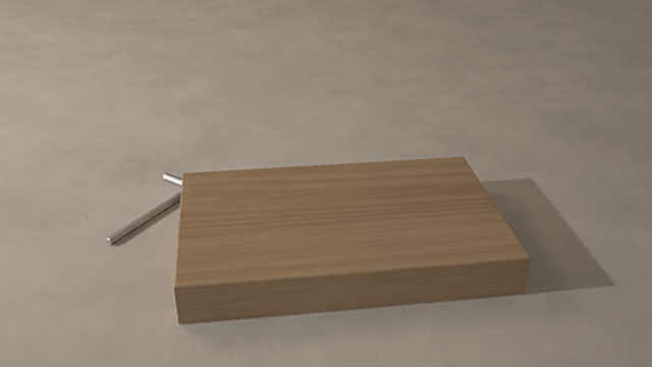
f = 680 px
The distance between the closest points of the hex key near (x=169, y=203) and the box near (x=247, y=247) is 6 millimetres.
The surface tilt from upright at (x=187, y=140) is 90 deg.
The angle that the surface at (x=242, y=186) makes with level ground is 0 deg.
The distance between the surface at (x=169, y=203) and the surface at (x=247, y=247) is 107 millimetres.
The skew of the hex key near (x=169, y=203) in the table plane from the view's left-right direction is 57 deg.
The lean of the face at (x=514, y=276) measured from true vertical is 0 deg.
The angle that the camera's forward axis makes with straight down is 59 deg.
